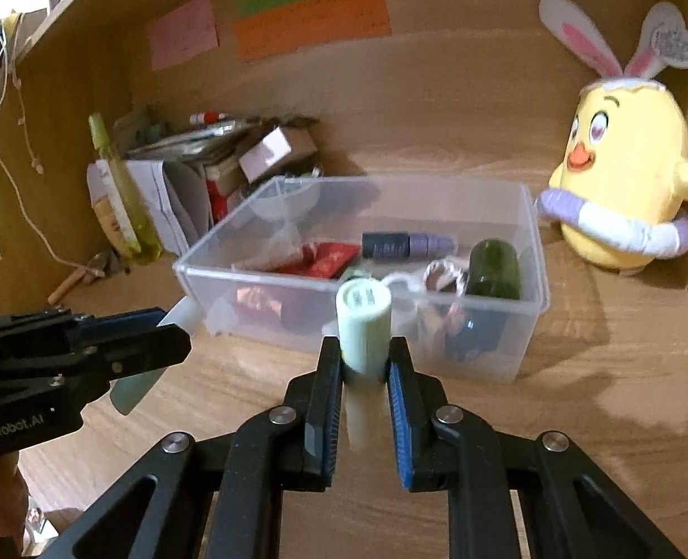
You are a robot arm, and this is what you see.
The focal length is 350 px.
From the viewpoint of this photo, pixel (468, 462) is 62mm away.
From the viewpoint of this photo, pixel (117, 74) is 432mm away.
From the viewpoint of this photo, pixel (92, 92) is 400mm away.
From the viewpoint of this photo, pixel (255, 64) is 385mm away.
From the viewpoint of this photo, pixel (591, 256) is 246mm away.
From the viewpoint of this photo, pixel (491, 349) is 189mm away.
